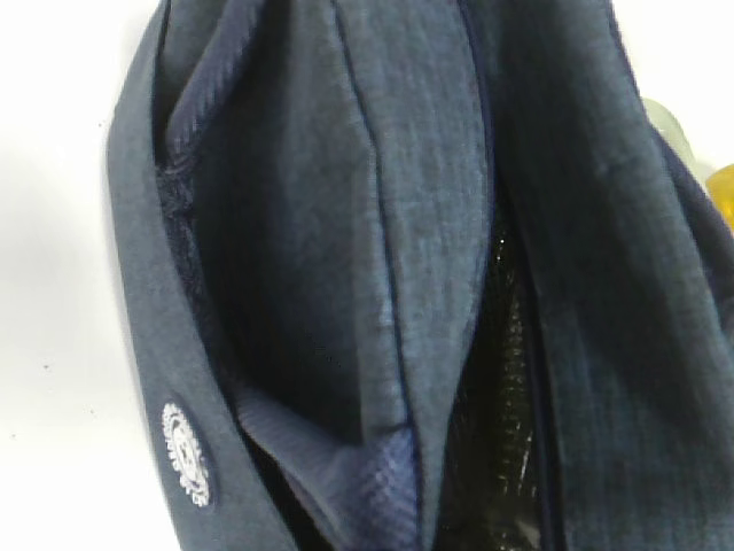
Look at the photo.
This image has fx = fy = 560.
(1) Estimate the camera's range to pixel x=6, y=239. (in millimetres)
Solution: The camera is separated from pixel x=6, y=239 by 270 millimetres.
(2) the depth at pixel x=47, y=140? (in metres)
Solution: The estimated depth of pixel x=47, y=140 from the camera is 0.282 metres.
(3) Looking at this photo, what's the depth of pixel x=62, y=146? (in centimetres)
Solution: The depth of pixel x=62, y=146 is 28.4 centimetres.
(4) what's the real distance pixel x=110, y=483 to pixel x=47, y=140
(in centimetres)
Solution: A string stretched from pixel x=110, y=483 to pixel x=47, y=140 would measure 16.8 centimetres.
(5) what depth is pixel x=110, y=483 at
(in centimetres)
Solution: The camera sees pixel x=110, y=483 at a depth of 26.5 centimetres.
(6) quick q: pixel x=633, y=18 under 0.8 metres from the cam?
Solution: Yes.
